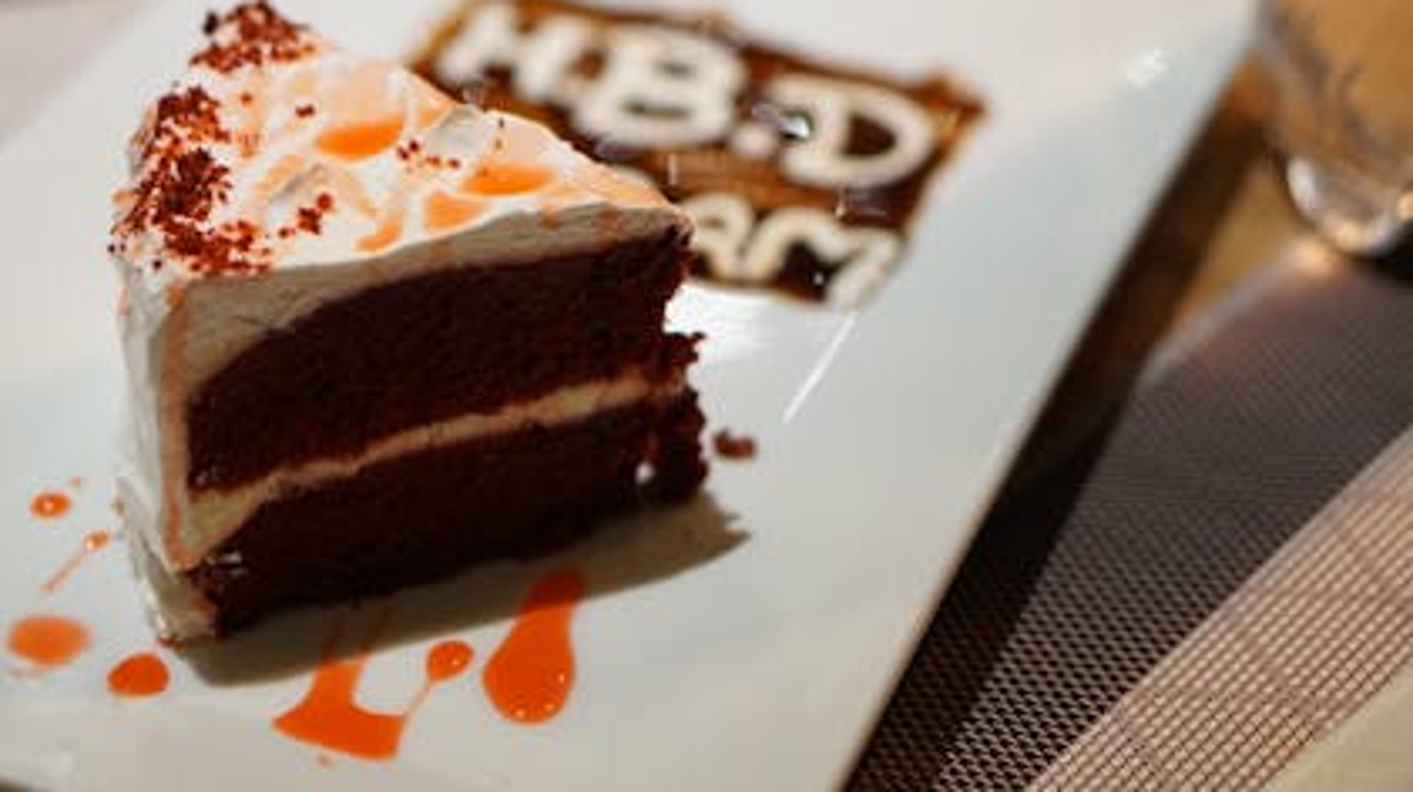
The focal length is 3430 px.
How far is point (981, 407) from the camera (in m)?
0.616
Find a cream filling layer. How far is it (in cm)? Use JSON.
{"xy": [411, 441], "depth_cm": 59.0}
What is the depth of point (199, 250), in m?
0.556
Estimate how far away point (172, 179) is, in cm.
57.5
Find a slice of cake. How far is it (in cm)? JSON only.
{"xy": [380, 333], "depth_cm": 57.2}
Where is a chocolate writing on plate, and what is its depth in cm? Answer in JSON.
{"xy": [719, 129], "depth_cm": 70.5}
